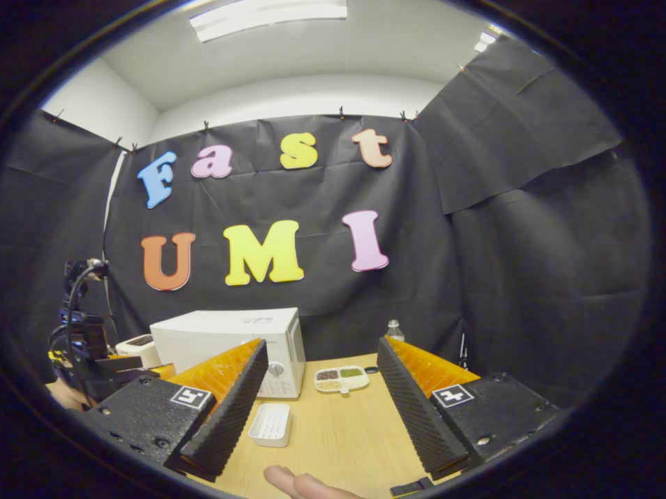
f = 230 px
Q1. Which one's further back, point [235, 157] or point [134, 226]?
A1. Point [235, 157].

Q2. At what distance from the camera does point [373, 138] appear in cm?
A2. 111.4 cm.

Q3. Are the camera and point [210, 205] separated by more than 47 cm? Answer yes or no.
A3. Yes.

